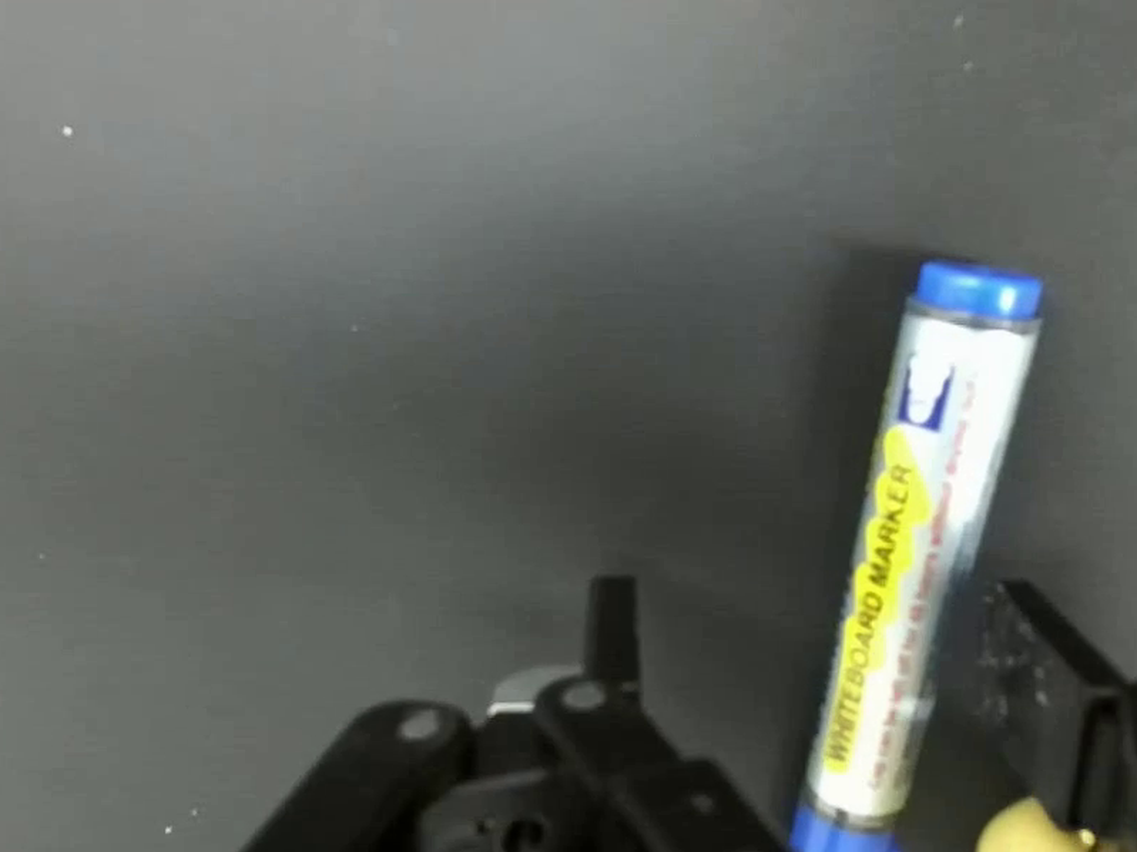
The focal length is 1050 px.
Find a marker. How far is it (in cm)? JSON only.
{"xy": [972, 308], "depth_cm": 14.5}
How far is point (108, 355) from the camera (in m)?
0.175
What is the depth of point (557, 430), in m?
0.173
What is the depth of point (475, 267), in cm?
16.5
